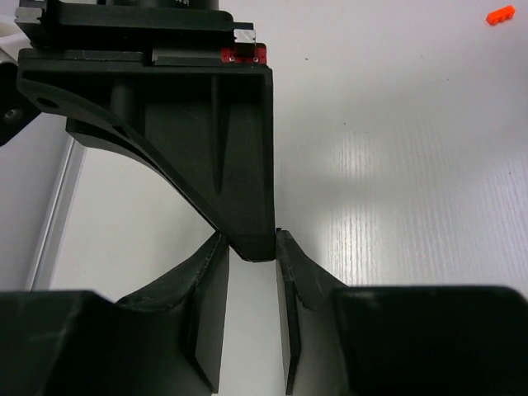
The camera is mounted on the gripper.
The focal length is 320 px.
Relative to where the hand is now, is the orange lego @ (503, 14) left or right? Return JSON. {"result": "right"}
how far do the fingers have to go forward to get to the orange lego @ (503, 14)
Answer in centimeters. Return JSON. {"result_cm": 30}
